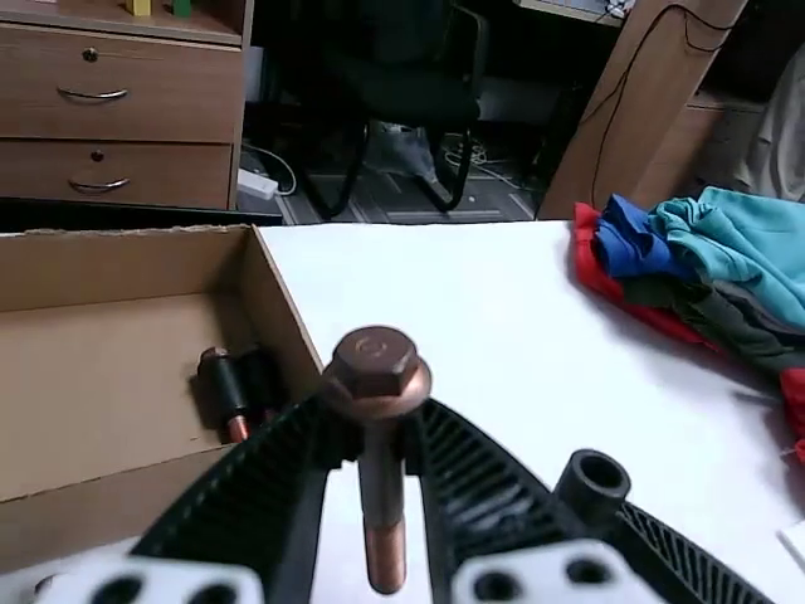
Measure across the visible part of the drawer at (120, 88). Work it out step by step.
True span ~ 18.4 cm
Edges: (119, 138), (122, 36)
Apparent span = sqrt((122 - 119)**2 + (138 - 36)**2) = 102 px
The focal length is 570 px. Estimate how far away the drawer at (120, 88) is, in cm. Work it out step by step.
Distance = focal length * true span / apparent span = 570 * 18.4 / 102 = 102.8 cm
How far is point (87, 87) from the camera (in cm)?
98.0
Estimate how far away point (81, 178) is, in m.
1.09
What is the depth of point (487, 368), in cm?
39.8
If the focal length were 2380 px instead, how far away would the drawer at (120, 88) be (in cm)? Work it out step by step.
Distance = focal length * true span / apparent span = 2380 * 18.4 / 102 = 429.3 cm
